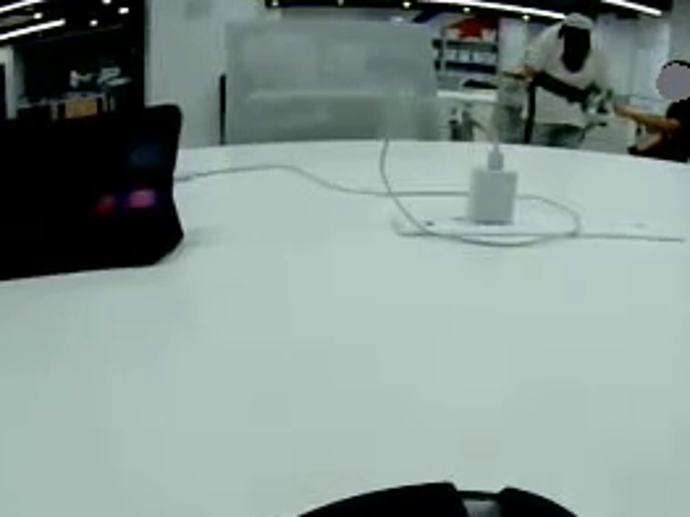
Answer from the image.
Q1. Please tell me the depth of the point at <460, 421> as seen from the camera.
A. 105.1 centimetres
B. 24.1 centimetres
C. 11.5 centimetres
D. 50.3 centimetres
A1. B.

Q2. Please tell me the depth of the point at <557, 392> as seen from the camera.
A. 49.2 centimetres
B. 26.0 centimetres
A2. B.

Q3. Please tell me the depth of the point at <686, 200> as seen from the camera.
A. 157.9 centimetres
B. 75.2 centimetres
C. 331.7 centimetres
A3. B.

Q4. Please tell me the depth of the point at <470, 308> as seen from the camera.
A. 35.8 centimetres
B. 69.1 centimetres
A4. A.

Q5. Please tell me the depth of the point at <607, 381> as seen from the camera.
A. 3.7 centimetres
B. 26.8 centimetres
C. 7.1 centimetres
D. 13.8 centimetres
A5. B.

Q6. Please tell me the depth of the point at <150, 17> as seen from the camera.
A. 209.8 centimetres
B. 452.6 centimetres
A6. B.

